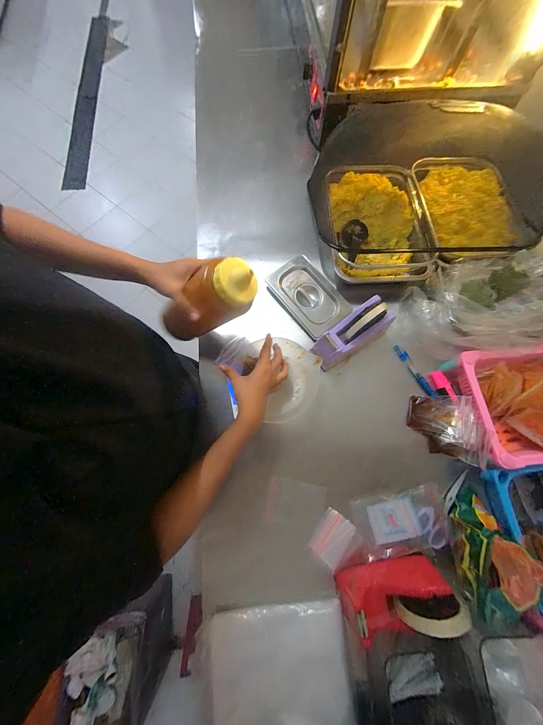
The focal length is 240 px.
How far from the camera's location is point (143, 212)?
1808mm

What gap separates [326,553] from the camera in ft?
1.321

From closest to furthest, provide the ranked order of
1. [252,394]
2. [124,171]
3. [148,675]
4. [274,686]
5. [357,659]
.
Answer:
[252,394]
[274,686]
[357,659]
[148,675]
[124,171]

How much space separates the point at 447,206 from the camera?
528mm

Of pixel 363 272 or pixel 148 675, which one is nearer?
pixel 363 272

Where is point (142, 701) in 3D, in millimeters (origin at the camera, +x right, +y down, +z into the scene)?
(-329, 864, 619)

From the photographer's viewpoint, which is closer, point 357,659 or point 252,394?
point 252,394

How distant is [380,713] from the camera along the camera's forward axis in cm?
38.0

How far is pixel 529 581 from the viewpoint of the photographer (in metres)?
0.324

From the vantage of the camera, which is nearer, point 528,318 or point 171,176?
point 528,318

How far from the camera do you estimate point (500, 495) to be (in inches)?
15.44

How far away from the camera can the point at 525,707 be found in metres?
0.296

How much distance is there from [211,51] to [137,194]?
1125 mm

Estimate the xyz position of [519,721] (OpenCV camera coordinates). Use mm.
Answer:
(299, 434, 294)

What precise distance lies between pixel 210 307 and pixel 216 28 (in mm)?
1568

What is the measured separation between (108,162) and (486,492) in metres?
2.785

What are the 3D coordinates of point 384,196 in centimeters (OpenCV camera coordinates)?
(24.6, -36.0, 52.8)

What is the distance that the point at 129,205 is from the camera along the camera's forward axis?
1.812 metres

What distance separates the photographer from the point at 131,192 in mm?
1860

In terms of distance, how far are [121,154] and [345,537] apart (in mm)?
2780

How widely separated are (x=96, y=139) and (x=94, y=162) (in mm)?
253

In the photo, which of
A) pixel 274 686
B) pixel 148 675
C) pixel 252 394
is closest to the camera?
pixel 252 394

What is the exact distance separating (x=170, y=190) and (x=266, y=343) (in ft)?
6.849
